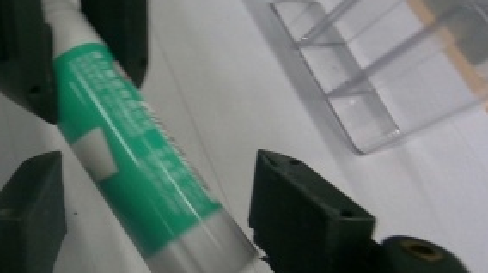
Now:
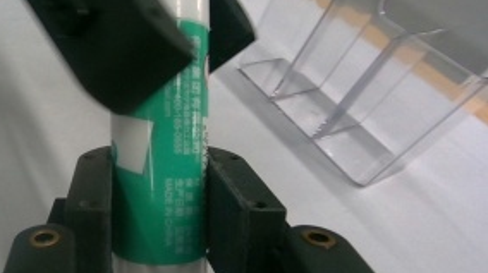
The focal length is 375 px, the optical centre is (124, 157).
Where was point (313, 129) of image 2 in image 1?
[330, 87]
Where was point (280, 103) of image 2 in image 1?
[305, 52]
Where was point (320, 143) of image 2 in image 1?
[333, 102]
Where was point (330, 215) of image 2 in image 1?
[325, 176]
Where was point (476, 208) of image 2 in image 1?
[454, 194]
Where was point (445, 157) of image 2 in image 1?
[443, 140]
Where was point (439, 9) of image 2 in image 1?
out of view
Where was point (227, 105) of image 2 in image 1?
[252, 41]
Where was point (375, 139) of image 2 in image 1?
[391, 111]
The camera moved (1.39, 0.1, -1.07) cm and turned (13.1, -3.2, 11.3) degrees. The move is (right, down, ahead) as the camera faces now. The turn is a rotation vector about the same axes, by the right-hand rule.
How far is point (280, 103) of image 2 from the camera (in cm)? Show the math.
Match in image 1: (305, 52)
Lens distortion: small
Without the rotation = (305, 52) rotated by (-13.1, 3.2, -11.3) degrees = (307, 104)
Disparity in x = 307 - 280 = 27 px
Pixels from centre = 307 - 124 = 183 px
Depth = (focal length * move right - pixels from centre * move ahead) / disparity = (375 * 1.39 - 183 * (-1.07)) / 27 = (521.25 - (-195.81)) / 27 = 717.06 / 27 = 26.6 cm
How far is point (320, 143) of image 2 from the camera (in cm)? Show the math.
Match in image 1: (333, 102)
Lens distortion: small
Without the rotation = (333, 102) rotated by (-13.1, 3.2, -11.3) degrees = (350, 145)
Disparity in x = 350 - 320 = 30 px
Pixels from centre = 350 - 124 = 226 px
Depth = (focal length * move right - pixels from centre * move ahead) / disparity = (375 * 1.39 - 226 * (-1.07)) / 30 = (521.25 - (-241.82)) / 30 = 763.07 / 30 = 25.4 cm
